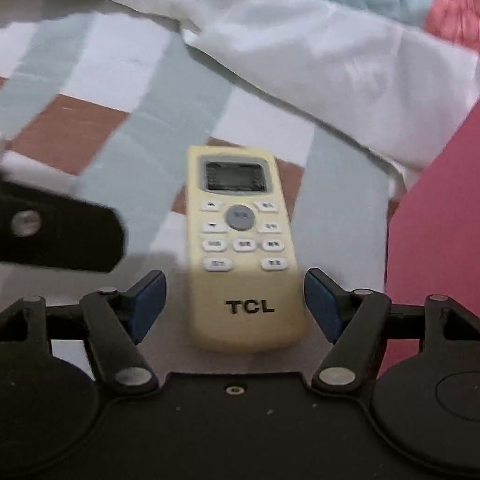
width of the yellow remote ... 2.1 inches.
farther item, the striped cloth vs the yellow remote ... The striped cloth.
